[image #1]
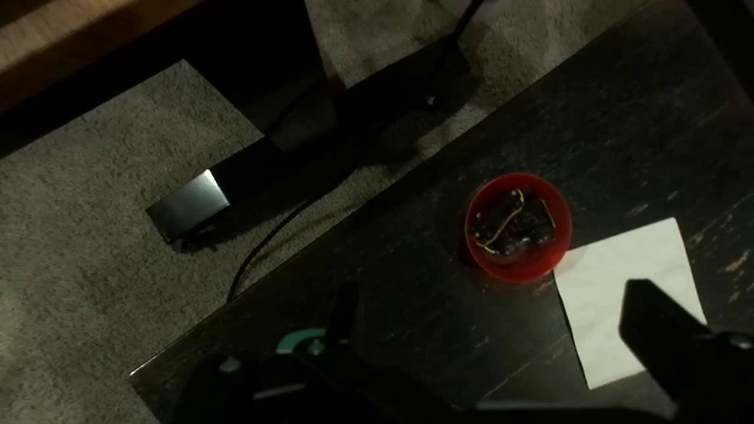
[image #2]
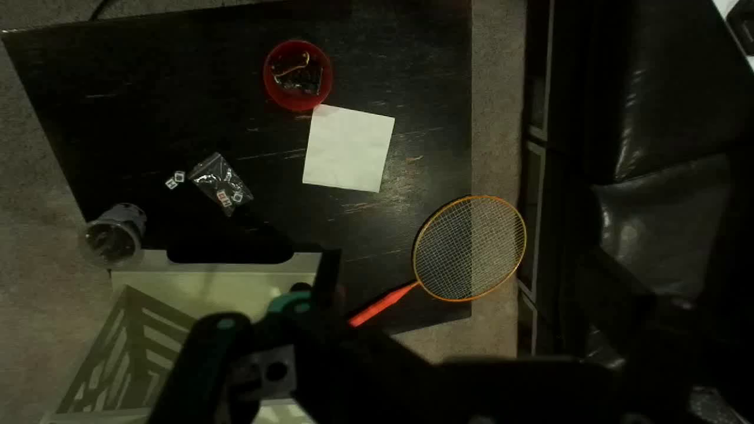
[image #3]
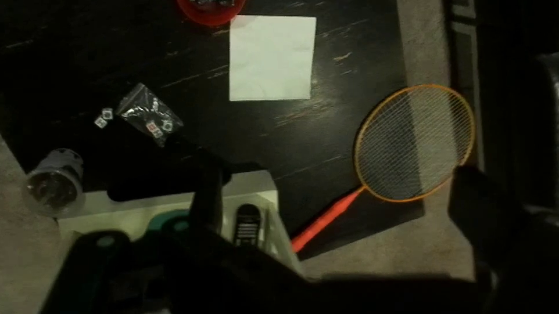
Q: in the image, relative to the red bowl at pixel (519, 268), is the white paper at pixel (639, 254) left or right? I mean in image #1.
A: right
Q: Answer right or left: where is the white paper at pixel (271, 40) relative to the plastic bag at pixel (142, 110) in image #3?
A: right
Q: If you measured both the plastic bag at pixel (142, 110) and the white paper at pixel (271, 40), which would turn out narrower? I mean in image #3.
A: the plastic bag
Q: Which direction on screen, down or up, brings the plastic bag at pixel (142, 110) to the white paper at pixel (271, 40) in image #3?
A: up
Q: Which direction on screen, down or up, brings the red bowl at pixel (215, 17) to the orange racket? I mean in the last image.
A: down
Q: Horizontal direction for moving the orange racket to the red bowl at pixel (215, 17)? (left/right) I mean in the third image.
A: left
